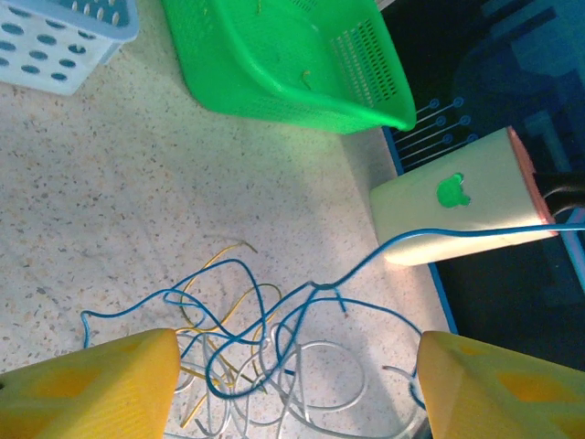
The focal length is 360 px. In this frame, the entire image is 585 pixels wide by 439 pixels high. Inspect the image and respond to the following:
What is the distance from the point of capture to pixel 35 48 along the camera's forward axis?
0.193 metres

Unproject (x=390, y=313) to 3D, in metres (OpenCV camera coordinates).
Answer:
(0.133, 0.128, 0.482)

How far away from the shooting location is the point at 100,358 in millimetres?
73

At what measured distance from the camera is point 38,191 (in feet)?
0.702

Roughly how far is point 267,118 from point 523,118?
0.463 meters

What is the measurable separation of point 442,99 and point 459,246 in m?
0.332

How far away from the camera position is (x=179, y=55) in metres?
0.322

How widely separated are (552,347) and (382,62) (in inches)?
21.02

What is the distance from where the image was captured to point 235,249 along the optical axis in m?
0.315

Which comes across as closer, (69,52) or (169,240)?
(69,52)

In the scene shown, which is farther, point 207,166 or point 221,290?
point 207,166

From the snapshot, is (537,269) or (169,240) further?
(537,269)

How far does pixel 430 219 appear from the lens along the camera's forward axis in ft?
1.547

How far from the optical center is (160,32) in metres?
0.328

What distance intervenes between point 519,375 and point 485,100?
668 millimetres

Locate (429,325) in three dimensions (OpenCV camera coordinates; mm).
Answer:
(217, 168, 563)

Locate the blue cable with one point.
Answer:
(459, 233)

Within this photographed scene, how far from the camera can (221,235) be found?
309 millimetres
